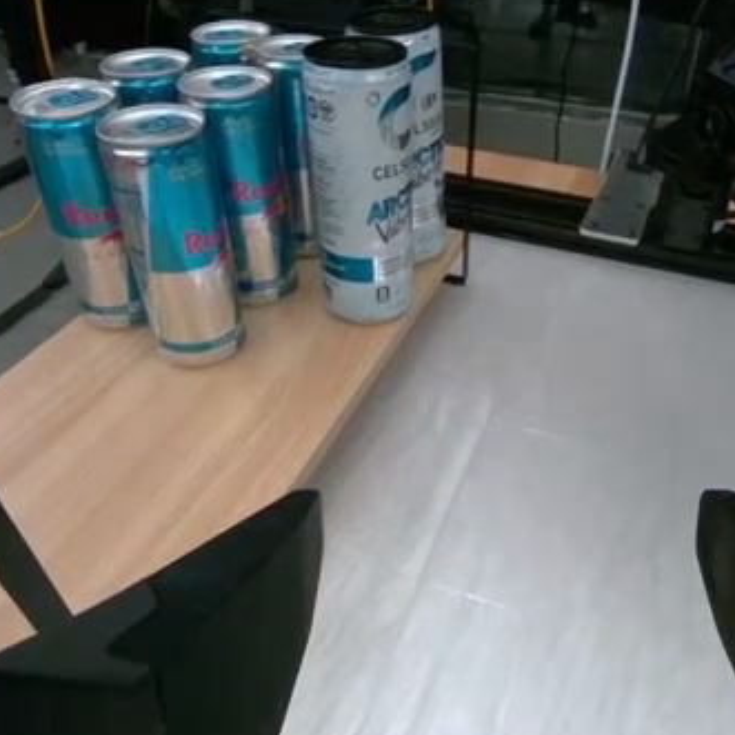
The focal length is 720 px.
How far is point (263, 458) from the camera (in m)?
0.353
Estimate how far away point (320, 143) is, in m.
0.378
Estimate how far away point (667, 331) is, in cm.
52.5
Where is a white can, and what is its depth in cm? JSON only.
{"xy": [356, 65], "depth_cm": 35.4}
